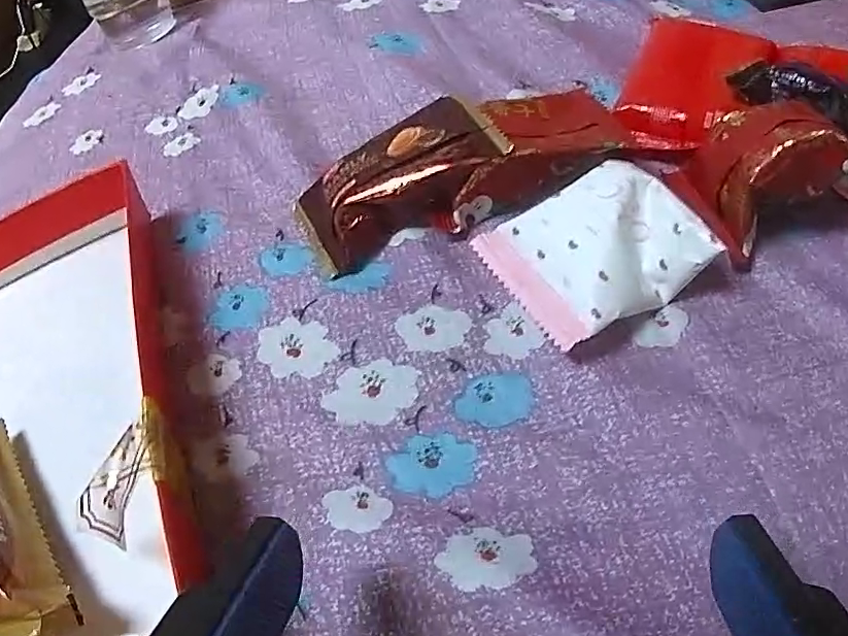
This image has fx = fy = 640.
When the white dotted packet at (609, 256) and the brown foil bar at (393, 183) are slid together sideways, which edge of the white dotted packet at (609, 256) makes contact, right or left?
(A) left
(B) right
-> A
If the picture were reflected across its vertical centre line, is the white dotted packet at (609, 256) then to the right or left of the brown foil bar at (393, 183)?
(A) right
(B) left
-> B
